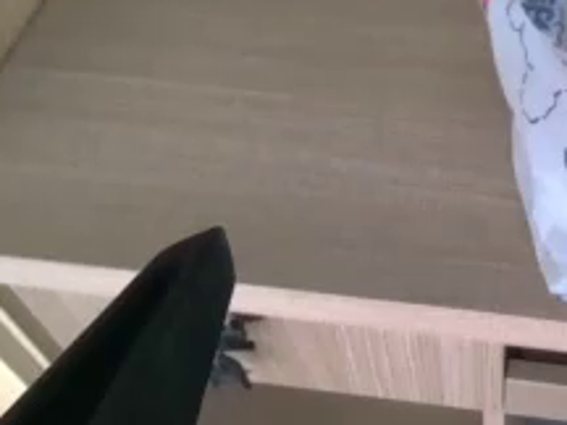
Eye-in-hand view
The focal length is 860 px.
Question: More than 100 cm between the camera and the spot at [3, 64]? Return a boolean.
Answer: false

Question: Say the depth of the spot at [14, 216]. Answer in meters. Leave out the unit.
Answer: 0.498

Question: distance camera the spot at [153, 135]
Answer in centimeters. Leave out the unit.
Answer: 51.6

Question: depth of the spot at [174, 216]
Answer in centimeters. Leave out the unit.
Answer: 47.6

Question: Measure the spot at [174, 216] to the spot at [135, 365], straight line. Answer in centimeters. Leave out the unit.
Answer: 37.8

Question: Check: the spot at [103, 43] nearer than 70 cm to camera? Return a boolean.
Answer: true

